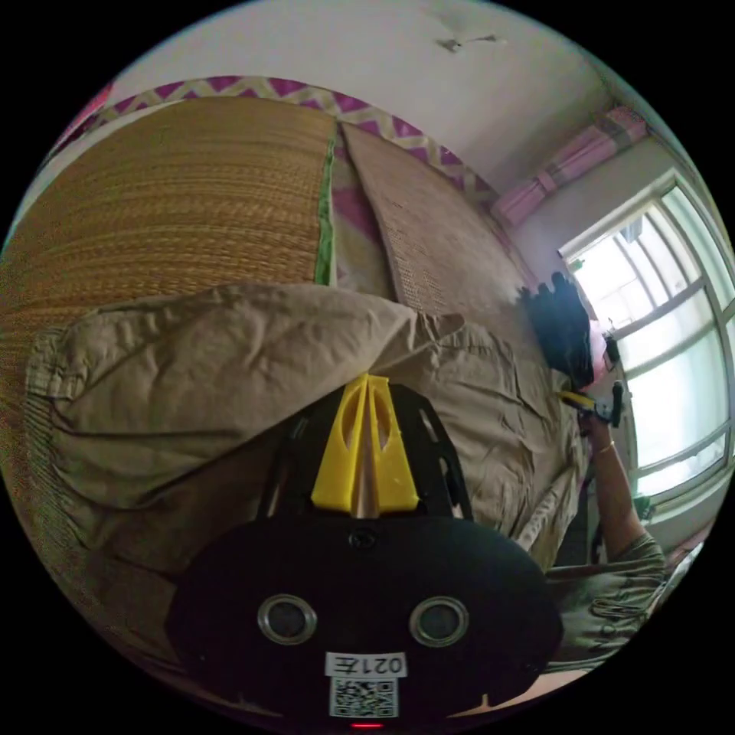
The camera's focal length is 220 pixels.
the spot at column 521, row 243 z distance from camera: 138 cm.
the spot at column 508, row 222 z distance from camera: 138 cm.
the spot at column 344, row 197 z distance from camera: 31 cm.
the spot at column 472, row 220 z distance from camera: 80 cm.
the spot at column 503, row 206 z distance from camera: 129 cm.
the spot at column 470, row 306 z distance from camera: 37 cm.
